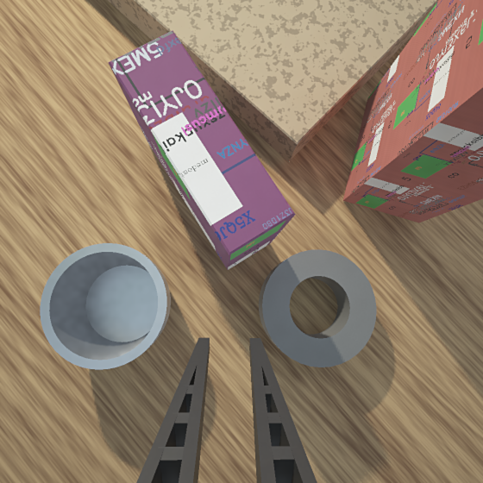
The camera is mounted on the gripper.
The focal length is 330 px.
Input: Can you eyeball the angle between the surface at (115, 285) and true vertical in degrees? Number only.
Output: 90
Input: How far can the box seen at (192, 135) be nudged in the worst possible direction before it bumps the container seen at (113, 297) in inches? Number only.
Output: 1.2
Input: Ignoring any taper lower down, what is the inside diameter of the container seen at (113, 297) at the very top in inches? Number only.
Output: 1.9
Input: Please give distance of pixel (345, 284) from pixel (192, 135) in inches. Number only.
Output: 4.2
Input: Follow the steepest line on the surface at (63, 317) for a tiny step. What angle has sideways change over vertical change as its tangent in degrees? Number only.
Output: 5
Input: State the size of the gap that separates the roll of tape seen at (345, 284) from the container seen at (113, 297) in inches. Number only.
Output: 1.8
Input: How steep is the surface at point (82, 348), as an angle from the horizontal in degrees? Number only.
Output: 86
